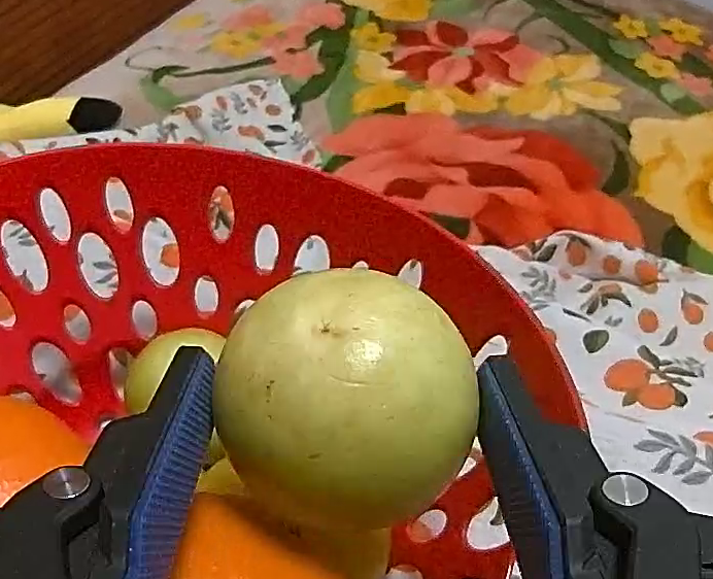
Depth of point (578, 164) from the viewer in inches? Leave out the unit.
29.5

what depth is point (280, 420) at
(in inches) Leave out the unit.
4.2

Estimate the distance that separates point (280, 420) and point (371, 355). (in inches) Leave out the unit.
0.7

Does point (638, 0) or point (335, 130) sit farther from the camera?
point (638, 0)

Is point (97, 179) or is point (187, 127) the farther one from the camera?
point (187, 127)

how about point (371, 355), is it farther than 1.8 inches from the camera
Yes or no?
Yes

Compute the norm of the vector from point (187, 127) to point (97, 179). (in inches) Leave out the unit.
19.4

